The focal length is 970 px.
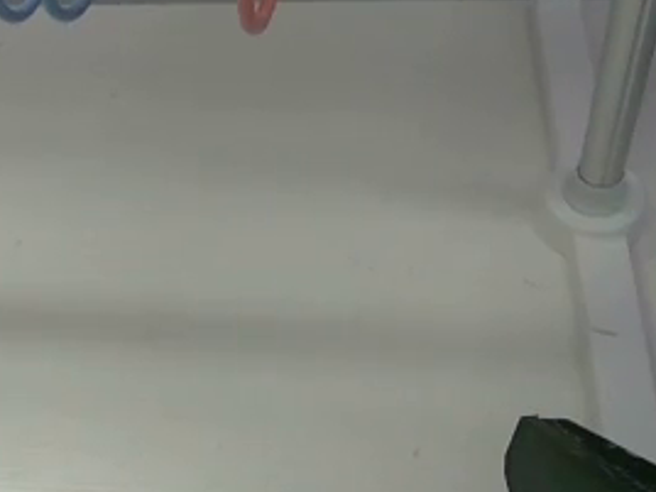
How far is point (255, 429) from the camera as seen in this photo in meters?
0.499

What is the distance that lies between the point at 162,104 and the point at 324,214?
142 millimetres

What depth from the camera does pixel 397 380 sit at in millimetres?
517

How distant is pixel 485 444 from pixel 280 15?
348 millimetres

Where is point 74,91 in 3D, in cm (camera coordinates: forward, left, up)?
(64.6, 17.2, 10.4)

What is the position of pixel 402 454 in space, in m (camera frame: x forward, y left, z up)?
(0.492, -0.037, -0.106)

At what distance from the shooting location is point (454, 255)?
0.566 m

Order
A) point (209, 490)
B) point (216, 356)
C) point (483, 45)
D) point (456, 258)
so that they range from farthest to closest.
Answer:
point (483, 45), point (456, 258), point (216, 356), point (209, 490)

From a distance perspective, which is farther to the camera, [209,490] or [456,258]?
[456,258]

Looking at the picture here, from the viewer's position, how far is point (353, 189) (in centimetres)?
59.5

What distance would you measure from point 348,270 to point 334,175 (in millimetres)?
72

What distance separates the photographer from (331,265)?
1.841 ft

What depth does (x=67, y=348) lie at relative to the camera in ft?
1.730

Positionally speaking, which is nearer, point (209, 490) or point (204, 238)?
point (209, 490)

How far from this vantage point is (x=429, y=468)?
487mm

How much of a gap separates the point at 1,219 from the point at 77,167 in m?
0.059

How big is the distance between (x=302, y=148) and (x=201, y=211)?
7.8 cm

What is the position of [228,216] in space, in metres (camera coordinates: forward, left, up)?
(0.582, 0.061, 0.017)

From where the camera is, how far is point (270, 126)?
62.6 cm

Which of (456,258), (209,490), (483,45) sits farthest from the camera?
(483,45)

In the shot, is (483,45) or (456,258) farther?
(483,45)

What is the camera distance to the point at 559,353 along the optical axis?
527 mm

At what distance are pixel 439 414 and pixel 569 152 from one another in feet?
0.591
